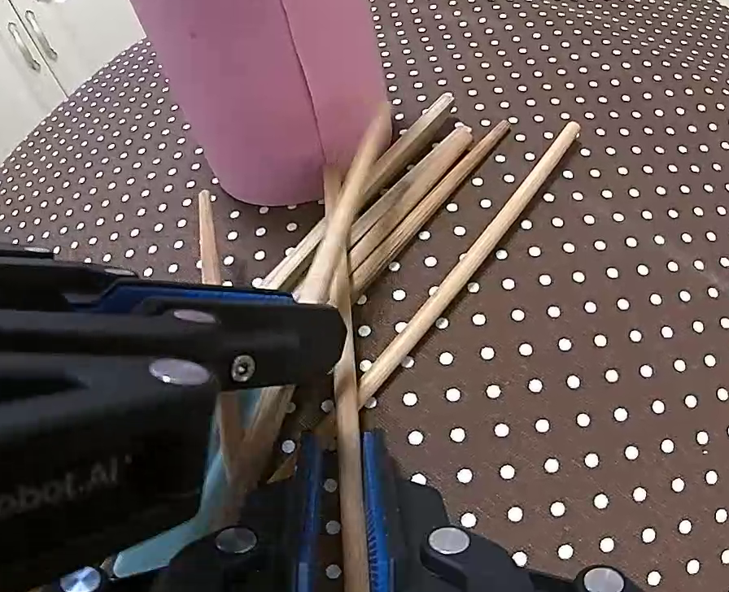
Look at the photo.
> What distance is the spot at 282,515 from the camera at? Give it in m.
0.087
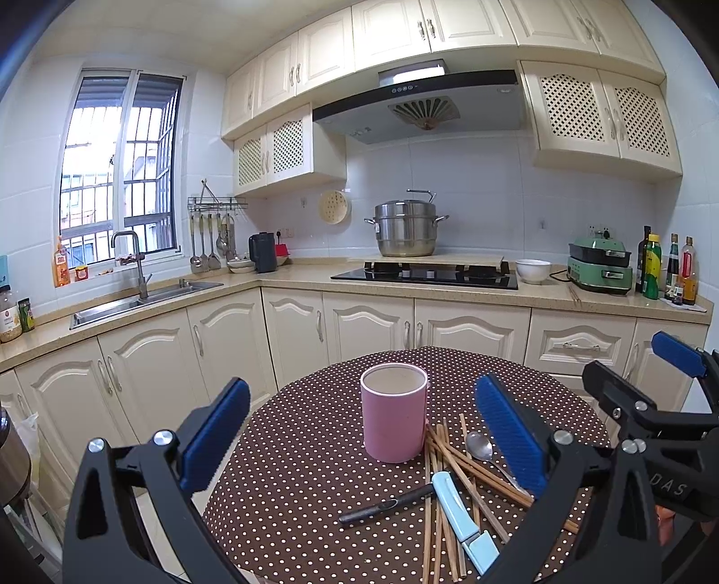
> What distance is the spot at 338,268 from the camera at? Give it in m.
1.505
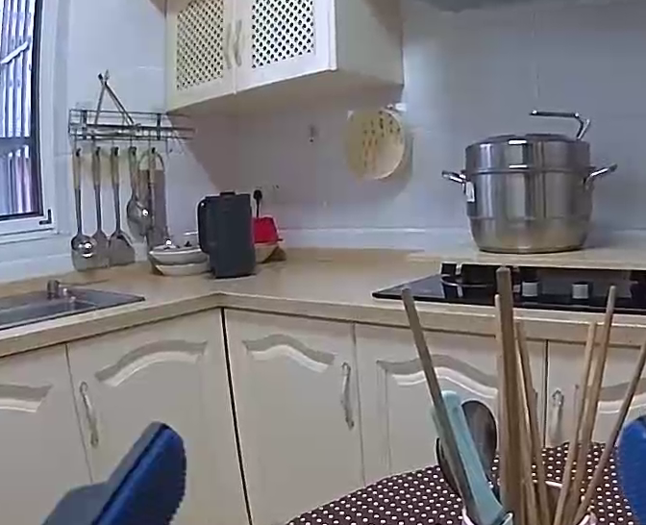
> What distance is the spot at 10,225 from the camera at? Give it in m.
1.595
